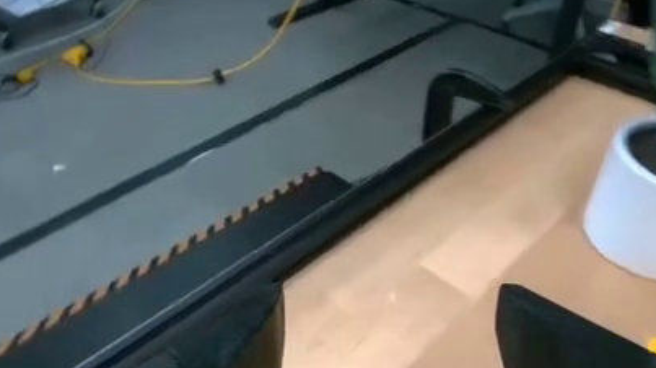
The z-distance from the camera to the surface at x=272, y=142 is 204.0 centimeters.
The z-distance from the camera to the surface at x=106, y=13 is 304.1 centimeters.
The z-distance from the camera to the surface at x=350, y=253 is 37.8 centimeters.
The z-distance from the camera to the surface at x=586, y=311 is 33.3 centimeters.
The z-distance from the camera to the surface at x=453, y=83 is 51.7 centimeters.
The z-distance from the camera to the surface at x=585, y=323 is 8.4 centimeters.
